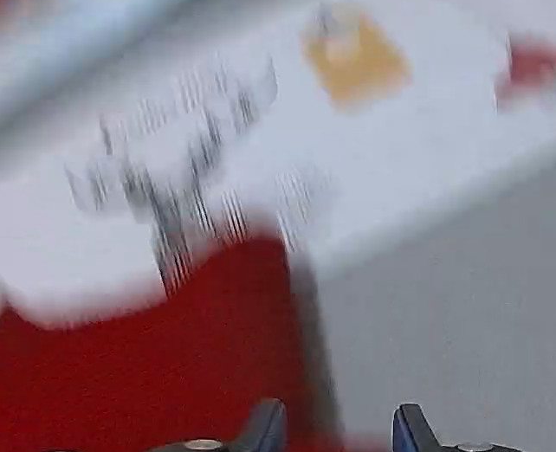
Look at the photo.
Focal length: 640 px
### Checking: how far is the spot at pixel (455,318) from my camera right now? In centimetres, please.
28.4 cm

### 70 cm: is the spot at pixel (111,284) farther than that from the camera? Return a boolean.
False

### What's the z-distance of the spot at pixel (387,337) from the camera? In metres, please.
0.293 m

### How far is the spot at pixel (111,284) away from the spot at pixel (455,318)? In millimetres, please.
224 mm

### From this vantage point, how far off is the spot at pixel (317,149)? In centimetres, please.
40.4 cm

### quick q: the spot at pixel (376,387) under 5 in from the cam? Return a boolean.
False

